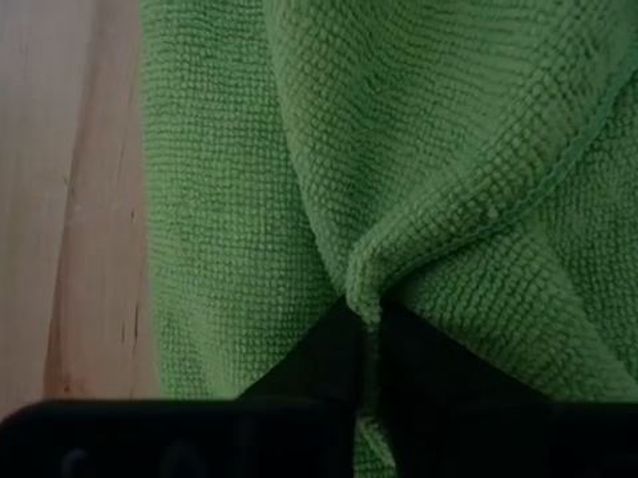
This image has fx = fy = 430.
Query: From where this photo was taken, how far away is the spot at (497, 355)? Tell me briefly.
Result: 3.4 inches, roughly.
Query: Tell me which of the spot at (447, 348) and the spot at (80, 114) sits nearer to the lens. Tell me briefly.
Result: The spot at (447, 348).
Query: Tell me whether the spot at (390, 23) is closer to the camera than the spot at (126, 314). Return a boolean.
Result: true
Query: Give me the range from the camera to the spot at (92, 368). Tell me briefly.
Result: Roughly 5.2 inches from the viewpoint.
